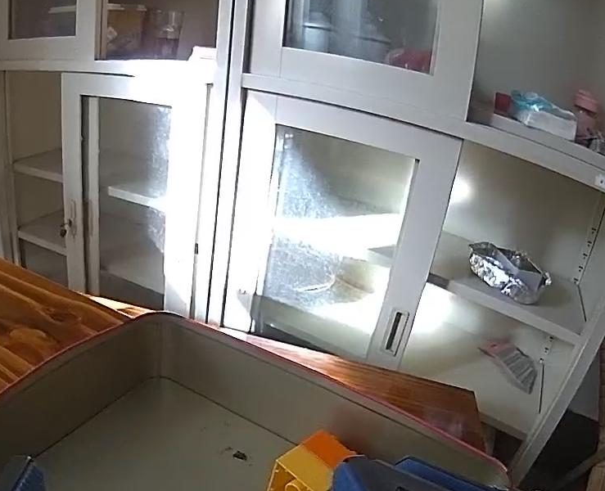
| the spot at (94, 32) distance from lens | 107.6 cm |
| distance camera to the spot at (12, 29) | 119.4 cm |
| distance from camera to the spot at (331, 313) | 113.8 cm |
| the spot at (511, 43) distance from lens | 105.3 cm |
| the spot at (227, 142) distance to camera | 103.8 cm |
